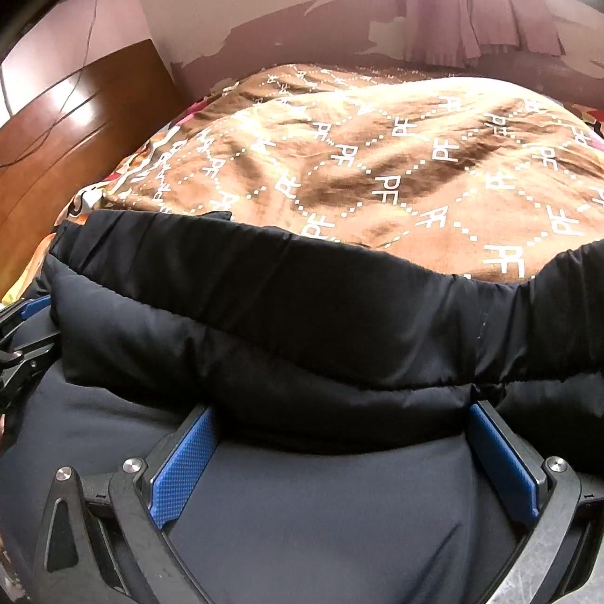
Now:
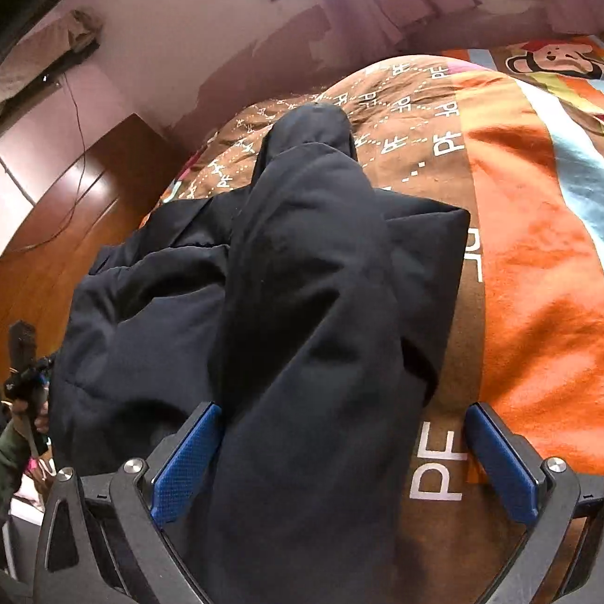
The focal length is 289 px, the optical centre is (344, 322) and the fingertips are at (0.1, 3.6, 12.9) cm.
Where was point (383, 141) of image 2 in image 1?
[543, 206]
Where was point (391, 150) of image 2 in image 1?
[570, 235]
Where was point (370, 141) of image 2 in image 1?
[522, 193]
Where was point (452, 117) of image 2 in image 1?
out of view
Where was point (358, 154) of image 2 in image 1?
[507, 201]
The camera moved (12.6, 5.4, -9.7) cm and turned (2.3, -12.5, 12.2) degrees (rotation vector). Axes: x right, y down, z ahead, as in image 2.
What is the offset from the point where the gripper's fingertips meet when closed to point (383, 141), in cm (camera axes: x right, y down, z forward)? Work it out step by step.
Match in image 1: (543, 206)
Lens distortion: too large to triangulate
Depth: about 23.7 cm
Right of the camera: about 3.7 cm
Down from the camera: about -17.4 cm
From the fingertips = (right, down, depth) - fingertips = (3.7, -17.4, 23.7) - (0.1, 3.6, 12.9) = (3.6, -21.0, 10.8) cm
Between the fingers? no
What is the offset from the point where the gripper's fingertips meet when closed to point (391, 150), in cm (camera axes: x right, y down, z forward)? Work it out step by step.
Match in image 1: (570, 235)
Lens distortion: too large to triangulate
Depth: about 21.3 cm
Right of the camera: about 4.1 cm
Down from the camera: about -14.7 cm
From the fingertips = (right, down, depth) - fingertips = (4.1, -14.7, 21.3) - (0.1, 3.6, 12.9) = (4.0, -18.3, 8.4) cm
Between the fingers? no
